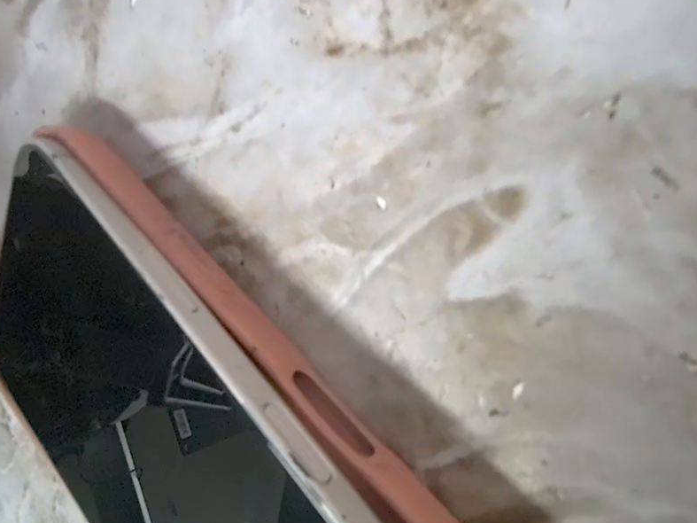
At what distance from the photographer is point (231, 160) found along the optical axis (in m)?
0.130

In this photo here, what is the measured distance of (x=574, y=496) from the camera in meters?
0.095

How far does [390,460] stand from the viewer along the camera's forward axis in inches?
4.30

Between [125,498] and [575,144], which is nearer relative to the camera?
[575,144]

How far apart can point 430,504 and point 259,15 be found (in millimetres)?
94

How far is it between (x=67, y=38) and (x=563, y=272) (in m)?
0.131

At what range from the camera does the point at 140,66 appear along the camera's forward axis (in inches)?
5.62

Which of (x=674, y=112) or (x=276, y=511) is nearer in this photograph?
(x=674, y=112)

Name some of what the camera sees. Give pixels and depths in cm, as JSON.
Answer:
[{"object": "rounded matte pink case", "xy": [392, 500], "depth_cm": 10.0}]

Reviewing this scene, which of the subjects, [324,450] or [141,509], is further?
[141,509]

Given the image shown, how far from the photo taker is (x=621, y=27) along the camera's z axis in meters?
0.089

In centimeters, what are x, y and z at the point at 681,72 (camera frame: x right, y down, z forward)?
(4.8, -2.5, 8.5)

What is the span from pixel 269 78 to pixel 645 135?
0.234ft

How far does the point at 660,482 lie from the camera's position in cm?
8.8

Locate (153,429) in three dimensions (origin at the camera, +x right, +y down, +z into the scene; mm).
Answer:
(-42, 34, 128)

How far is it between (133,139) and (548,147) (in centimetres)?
9.7

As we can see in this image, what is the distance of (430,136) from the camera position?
0.347ft

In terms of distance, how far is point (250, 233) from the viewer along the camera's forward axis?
0.422 feet
